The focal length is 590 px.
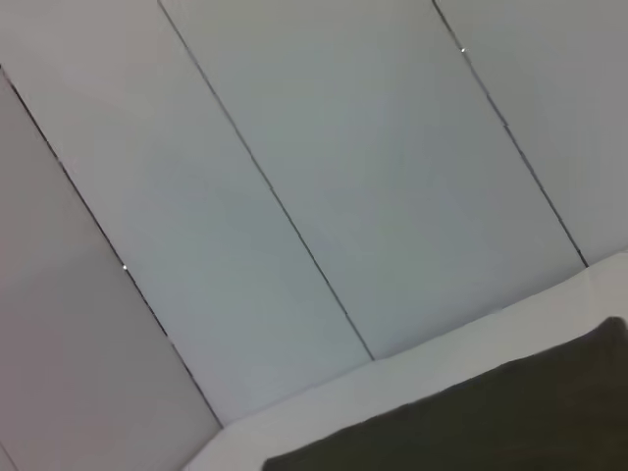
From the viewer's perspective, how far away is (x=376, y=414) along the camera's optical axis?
0.824m

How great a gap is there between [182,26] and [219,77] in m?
0.107

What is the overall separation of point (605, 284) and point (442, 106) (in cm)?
34.9

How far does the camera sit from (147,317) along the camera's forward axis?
1.215 metres

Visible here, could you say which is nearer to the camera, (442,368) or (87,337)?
(442,368)

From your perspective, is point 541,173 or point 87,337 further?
point 87,337

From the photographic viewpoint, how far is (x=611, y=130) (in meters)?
0.847

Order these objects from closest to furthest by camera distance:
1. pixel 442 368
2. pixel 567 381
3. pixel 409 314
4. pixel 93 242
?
pixel 567 381, pixel 442 368, pixel 409 314, pixel 93 242

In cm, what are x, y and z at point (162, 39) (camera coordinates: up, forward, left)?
(34.8, 105.7, 27.7)

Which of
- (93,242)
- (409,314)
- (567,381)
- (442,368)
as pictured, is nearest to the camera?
(567,381)

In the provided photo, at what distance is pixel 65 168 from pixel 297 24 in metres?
0.569

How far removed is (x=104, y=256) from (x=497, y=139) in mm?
781

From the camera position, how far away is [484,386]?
2.297 ft

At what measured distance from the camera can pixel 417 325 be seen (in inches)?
40.68

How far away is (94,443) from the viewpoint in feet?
3.355

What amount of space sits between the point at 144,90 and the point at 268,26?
0.902ft

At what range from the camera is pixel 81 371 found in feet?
3.467

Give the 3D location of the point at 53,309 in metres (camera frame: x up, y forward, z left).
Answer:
(-0.129, 1.065, 0.473)

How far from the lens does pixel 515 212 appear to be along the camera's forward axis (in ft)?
3.036

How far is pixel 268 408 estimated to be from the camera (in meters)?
1.185

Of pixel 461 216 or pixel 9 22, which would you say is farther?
pixel 9 22

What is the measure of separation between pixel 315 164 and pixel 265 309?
0.304 m

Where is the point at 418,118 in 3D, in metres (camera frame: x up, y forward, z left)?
(0.187, 0.940, -0.156)
